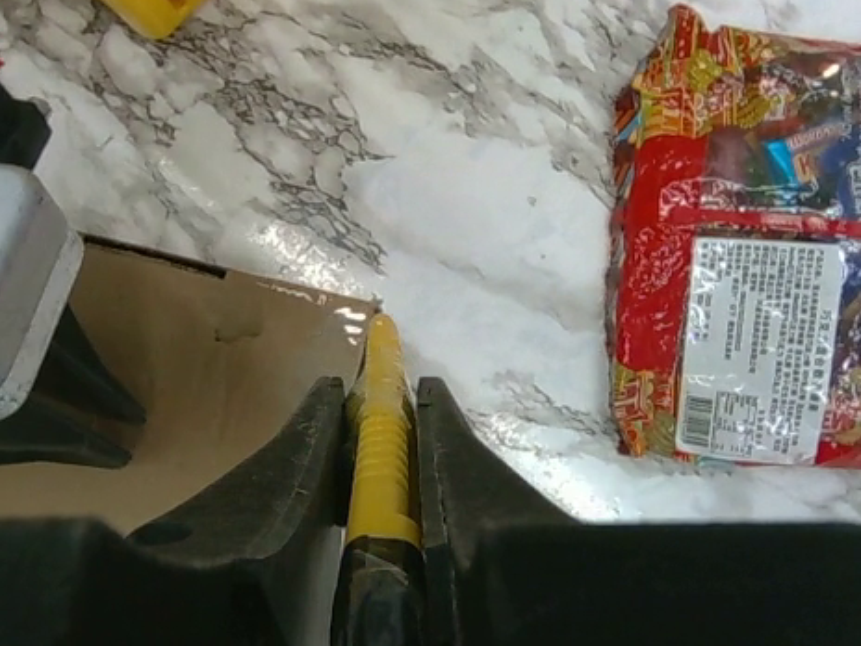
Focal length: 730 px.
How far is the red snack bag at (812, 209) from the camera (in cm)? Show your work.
True span: about 19.1 cm
Edges: (799, 463), (822, 43)
Apparent span = sqrt((822 - 799)^2 + (463 - 43)^2) = 421 px
Depth = focal length * true span / apparent span = 730 * 19.1 / 421 = 33.1 cm
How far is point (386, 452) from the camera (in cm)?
11.3
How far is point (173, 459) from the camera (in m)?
0.28
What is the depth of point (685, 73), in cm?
33.9
